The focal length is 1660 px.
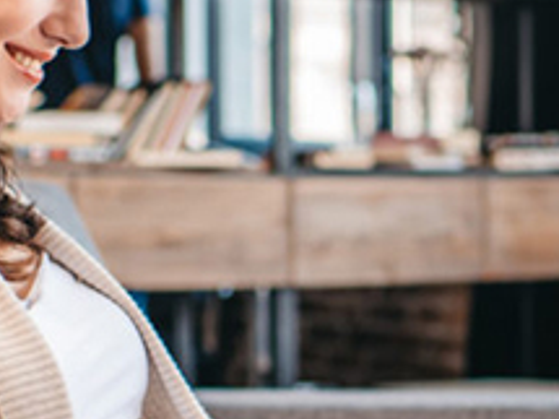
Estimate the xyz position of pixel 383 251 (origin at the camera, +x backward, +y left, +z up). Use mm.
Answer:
(-2941, -185, -74)

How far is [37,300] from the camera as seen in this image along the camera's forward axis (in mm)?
1388

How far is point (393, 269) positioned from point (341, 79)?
2.50 m

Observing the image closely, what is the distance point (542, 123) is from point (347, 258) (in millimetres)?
818

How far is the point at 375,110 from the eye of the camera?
4.78m

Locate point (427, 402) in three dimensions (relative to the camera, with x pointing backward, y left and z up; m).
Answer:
(-1.90, -0.17, -0.22)

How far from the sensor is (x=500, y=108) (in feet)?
11.8

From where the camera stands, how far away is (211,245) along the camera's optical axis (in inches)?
110

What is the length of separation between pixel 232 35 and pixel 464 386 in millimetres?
2529

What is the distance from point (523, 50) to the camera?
3.54 m

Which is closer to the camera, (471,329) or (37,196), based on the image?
(37,196)

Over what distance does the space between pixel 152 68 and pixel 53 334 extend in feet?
7.57

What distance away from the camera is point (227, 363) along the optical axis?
471cm

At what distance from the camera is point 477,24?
3616mm

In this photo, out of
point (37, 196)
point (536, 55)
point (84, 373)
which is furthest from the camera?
point (536, 55)

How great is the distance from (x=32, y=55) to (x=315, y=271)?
1503 mm

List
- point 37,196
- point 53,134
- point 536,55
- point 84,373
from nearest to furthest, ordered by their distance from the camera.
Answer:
point 84,373 < point 37,196 < point 53,134 < point 536,55

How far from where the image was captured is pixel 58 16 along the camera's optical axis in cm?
141

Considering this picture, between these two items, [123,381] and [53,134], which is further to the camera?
[53,134]

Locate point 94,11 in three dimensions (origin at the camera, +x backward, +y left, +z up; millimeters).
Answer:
(-3940, 429, 464)

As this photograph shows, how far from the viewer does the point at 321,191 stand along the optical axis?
9.44 feet

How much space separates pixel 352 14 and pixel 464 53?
1113mm
